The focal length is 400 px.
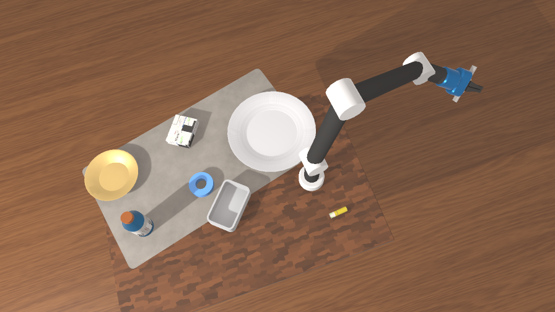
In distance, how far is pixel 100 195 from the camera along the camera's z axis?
1156 mm

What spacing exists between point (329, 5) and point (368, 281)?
1476 mm

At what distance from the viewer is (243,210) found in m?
1.13

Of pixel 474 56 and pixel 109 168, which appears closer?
pixel 109 168

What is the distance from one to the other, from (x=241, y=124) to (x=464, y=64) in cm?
141.5

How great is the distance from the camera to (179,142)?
119.5 centimetres

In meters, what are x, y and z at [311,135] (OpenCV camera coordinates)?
(0.100, -0.060, 1.194)

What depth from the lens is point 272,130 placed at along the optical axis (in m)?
1.22

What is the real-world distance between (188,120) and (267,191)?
326mm

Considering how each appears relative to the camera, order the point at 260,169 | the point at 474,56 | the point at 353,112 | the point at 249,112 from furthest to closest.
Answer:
the point at 474,56, the point at 249,112, the point at 260,169, the point at 353,112

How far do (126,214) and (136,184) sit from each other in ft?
0.59

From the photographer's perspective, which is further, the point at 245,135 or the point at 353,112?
the point at 245,135

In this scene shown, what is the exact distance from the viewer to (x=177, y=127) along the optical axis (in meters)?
1.21

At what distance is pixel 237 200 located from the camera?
1.15 metres

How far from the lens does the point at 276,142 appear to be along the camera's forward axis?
3.960 ft

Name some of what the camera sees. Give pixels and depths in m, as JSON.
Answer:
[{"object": "box", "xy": [182, 131], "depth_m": 1.207}, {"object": "bottle", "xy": [137, 223], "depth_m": 1.037}, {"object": "plate", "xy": [270, 131], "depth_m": 1.220}, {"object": "battery", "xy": [338, 212], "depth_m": 1.112}]

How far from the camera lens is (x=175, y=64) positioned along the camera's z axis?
214.3 cm

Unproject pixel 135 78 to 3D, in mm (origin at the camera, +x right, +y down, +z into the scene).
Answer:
(-747, -410, 2121)
